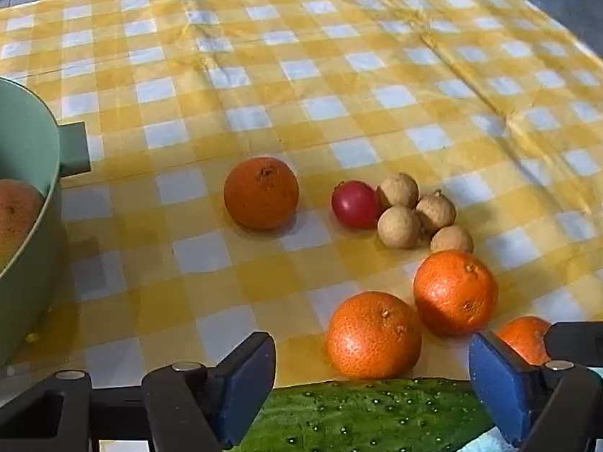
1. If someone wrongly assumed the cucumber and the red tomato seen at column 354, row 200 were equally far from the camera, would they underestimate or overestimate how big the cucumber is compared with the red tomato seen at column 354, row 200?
Overestimate
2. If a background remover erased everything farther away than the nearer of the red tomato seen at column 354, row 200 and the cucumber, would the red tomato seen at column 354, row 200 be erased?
Yes
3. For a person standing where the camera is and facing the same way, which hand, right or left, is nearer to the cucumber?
Right
